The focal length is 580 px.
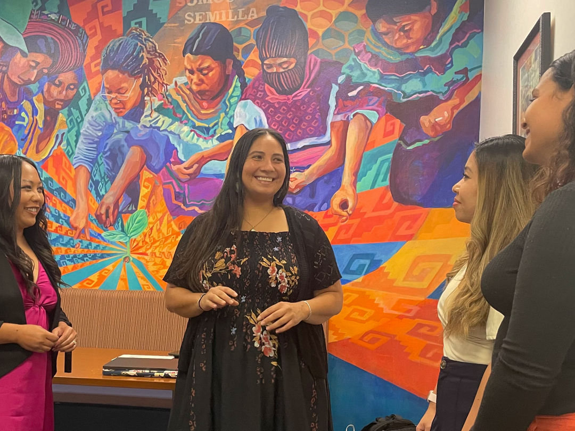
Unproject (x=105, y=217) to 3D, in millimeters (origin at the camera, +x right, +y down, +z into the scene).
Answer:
(-1348, 14, 4226)

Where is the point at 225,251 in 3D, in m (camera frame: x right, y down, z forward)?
(-0.23, 0.14, 2.17)

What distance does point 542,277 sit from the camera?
1.02 meters

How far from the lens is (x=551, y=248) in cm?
102

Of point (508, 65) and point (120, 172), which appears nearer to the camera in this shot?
point (508, 65)

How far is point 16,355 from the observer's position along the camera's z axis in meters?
2.16

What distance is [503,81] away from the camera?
125 inches

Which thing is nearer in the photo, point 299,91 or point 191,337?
point 191,337

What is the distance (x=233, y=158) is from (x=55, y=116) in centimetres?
255

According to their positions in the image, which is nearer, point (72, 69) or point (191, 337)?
point (191, 337)

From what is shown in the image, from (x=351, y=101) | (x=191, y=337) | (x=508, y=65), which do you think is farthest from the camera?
(x=351, y=101)

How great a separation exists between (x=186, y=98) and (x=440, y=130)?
5.88 feet

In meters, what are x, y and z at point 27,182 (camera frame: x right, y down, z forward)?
(-1.10, -0.14, 2.41)

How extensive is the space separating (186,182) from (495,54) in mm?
2199

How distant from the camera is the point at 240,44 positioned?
4123mm

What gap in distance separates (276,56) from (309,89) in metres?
0.34

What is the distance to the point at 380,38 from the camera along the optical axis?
397 cm

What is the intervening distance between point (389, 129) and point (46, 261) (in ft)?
7.93

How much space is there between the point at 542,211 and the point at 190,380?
1447 millimetres

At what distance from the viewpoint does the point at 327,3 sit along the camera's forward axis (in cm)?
405

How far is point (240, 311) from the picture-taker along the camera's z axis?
83.1 inches

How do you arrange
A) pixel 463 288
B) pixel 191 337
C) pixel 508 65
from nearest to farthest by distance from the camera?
pixel 463 288, pixel 191 337, pixel 508 65

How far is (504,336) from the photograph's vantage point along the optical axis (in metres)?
1.19
